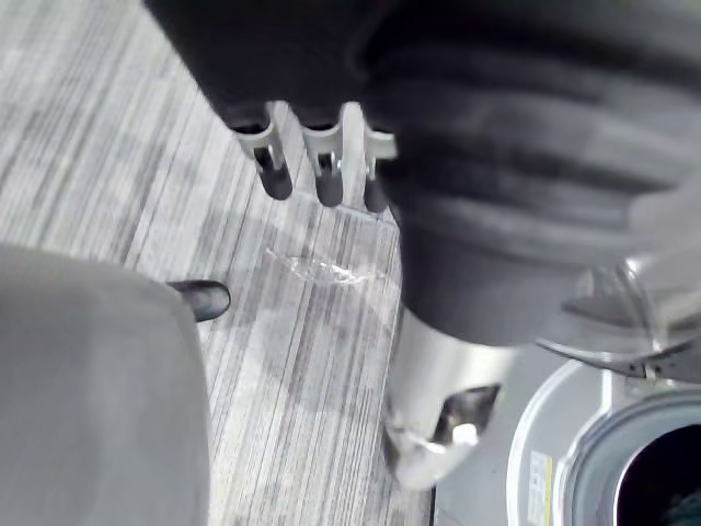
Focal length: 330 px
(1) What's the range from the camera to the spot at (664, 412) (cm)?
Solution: approximately 35.6 centimetres
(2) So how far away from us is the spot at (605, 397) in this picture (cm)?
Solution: approximately 40.1 centimetres
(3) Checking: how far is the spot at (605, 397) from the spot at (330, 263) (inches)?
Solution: approximately 17.7 inches
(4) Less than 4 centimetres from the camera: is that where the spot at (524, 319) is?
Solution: no
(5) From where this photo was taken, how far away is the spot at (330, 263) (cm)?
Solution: approximately 62.1 centimetres
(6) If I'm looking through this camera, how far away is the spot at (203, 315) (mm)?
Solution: approximately 486 millimetres
